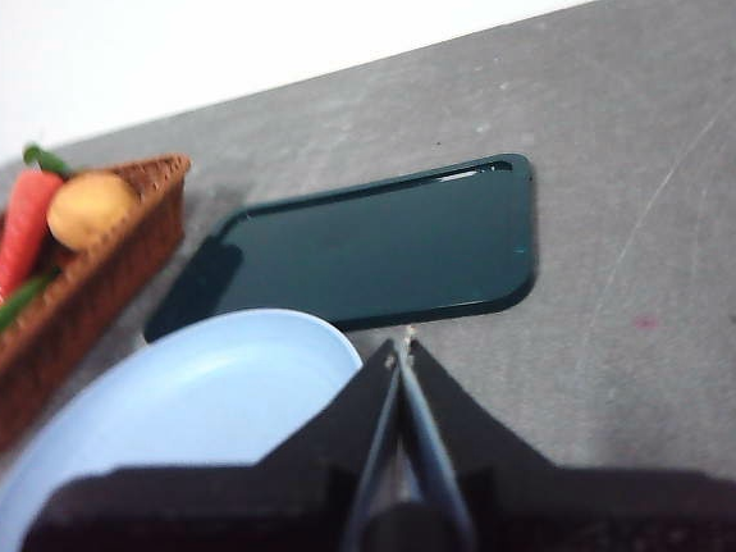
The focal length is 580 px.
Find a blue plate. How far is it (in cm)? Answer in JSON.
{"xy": [224, 388], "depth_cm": 33.7}
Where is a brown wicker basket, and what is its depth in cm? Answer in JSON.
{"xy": [27, 360], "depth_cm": 33.8}
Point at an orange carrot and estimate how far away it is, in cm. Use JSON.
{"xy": [36, 186], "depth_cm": 49.7}
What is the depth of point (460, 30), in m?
0.71
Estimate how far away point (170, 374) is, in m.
0.35
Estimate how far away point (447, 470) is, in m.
0.08
